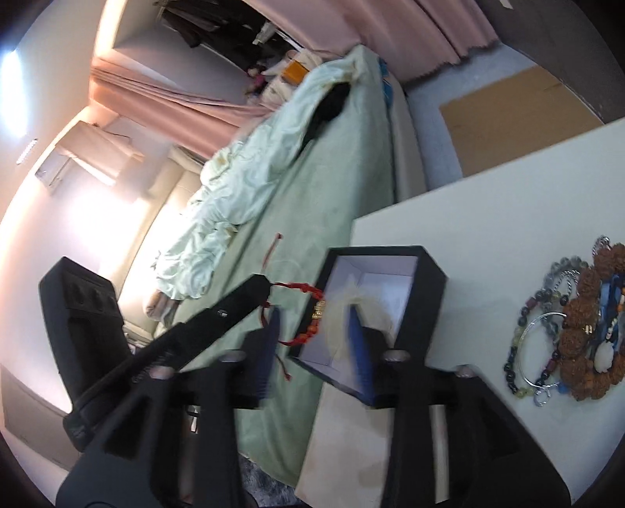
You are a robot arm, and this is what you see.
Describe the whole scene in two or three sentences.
A wide-angle, tilted view of a bedroom shows a white tabletop with an open black box and a pile of beaded bracelets on it. A black gripper reaches in from the bottom, with a red cord bracelet near its jaws. Behind the table is a bed with pale green bedding, along with pink curtains and a wall-mounted air conditioner.
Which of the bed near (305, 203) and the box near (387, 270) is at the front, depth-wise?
the box
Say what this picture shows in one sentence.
A black gripper works with a red cord bracelet by an open black box on a white table, with beaded bracelets to the side and a bed in the background.
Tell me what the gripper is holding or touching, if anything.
It appears to be holding a red cord bracelet with a gold-colored bead.
